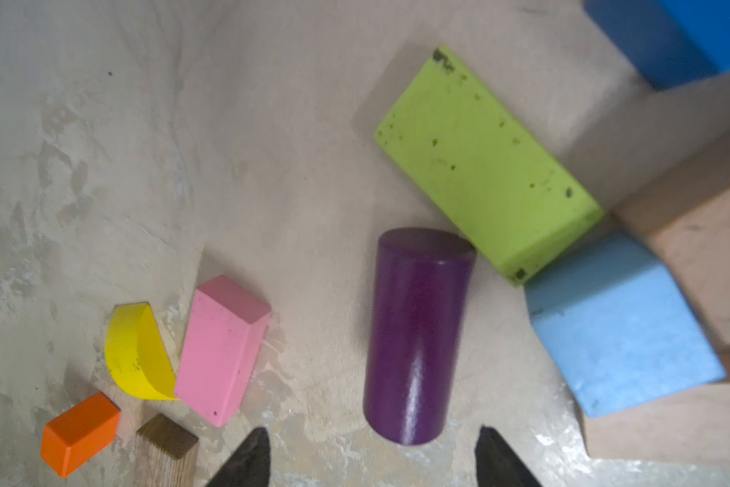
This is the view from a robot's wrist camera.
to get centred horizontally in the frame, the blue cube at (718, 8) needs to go left.
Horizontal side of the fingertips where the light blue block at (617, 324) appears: right
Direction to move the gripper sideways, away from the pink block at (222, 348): right.
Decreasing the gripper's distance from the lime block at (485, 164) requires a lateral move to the right.
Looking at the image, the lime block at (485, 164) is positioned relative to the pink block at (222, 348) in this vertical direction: up.
